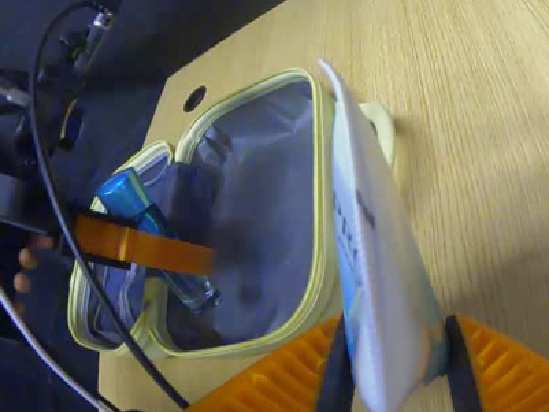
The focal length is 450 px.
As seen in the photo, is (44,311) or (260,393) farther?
(44,311)

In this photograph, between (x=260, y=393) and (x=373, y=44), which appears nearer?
(x=260, y=393)

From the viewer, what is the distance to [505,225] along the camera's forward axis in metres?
0.289

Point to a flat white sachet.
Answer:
[374,245]

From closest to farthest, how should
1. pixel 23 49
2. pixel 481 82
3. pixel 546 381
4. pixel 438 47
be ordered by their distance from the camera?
1. pixel 546 381
2. pixel 481 82
3. pixel 438 47
4. pixel 23 49

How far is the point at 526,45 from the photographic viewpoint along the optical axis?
327 mm

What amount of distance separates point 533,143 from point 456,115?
8.2 cm

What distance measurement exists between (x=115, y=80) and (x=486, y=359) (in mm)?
837

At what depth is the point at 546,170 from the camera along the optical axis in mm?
279

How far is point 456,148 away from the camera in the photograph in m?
0.343

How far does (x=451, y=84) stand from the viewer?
0.373m

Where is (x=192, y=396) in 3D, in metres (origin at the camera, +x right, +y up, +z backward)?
(-0.100, -0.232, -0.429)

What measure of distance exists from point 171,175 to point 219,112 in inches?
3.92

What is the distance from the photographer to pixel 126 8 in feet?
2.093

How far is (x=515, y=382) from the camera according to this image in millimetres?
97

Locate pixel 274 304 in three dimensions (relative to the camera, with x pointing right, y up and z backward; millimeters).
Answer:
(-3, -98, -380)

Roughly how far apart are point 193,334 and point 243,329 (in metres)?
0.048

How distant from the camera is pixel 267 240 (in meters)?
0.420
